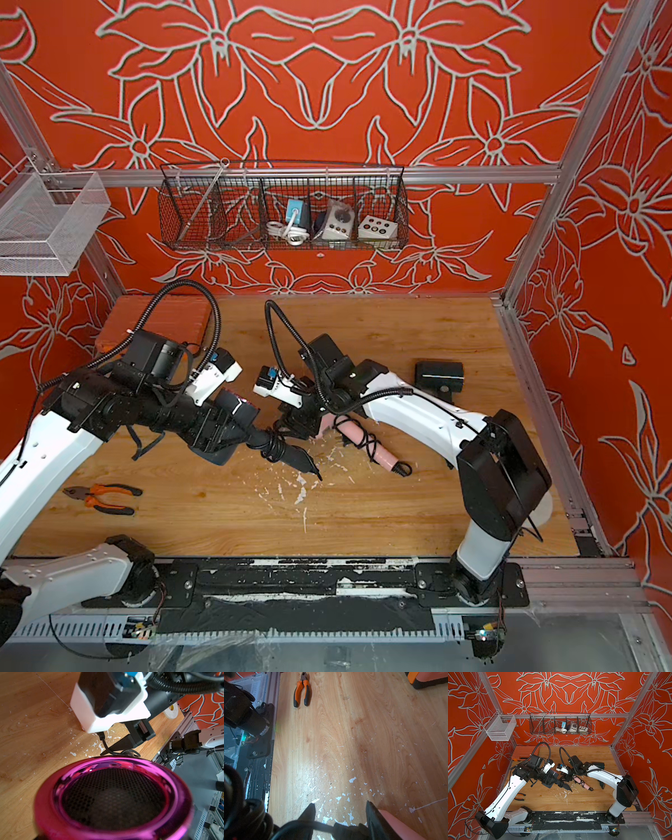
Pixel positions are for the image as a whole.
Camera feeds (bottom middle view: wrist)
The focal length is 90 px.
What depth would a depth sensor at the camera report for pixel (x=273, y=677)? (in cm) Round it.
43

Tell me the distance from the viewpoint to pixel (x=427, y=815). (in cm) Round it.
19

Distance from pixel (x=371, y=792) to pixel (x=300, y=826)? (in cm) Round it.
19

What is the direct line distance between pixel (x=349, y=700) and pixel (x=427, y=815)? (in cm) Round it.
35

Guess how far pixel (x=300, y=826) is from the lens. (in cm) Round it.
7

